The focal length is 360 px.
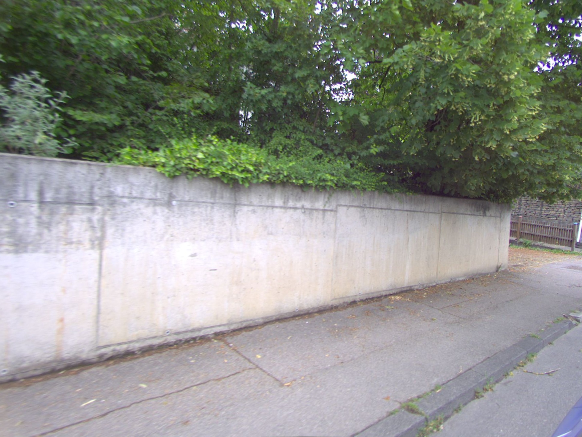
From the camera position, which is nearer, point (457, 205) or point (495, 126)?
point (495, 126)

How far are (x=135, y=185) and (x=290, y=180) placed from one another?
5.47 ft

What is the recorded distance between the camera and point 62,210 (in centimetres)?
283

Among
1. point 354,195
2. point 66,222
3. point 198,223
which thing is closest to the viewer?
point 66,222

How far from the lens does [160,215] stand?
3.28 meters

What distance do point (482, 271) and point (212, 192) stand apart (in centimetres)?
635

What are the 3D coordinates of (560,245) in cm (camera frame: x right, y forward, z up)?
(1083, 1406, -103)

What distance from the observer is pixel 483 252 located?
7482mm

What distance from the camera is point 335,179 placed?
15.0 ft

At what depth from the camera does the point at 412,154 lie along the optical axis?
5280 mm

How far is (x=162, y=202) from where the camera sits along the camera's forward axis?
10.9 ft

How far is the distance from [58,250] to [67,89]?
1.31m

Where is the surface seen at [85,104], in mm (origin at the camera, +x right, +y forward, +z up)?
(-2477, 4469, 1332)

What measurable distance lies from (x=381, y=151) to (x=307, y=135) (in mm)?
1223

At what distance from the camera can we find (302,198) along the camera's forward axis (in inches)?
169

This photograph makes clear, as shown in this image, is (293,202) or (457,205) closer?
(293,202)

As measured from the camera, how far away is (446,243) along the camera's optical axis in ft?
21.4

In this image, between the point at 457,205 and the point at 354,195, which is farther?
the point at 457,205

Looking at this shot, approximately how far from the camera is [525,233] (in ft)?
48.5

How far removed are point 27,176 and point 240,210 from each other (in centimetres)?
179

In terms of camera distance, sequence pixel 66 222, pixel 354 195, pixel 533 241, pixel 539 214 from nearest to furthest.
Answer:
pixel 66 222 → pixel 354 195 → pixel 533 241 → pixel 539 214

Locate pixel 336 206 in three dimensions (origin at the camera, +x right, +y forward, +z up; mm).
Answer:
(593, 4679, 153)

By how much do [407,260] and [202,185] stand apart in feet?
12.0
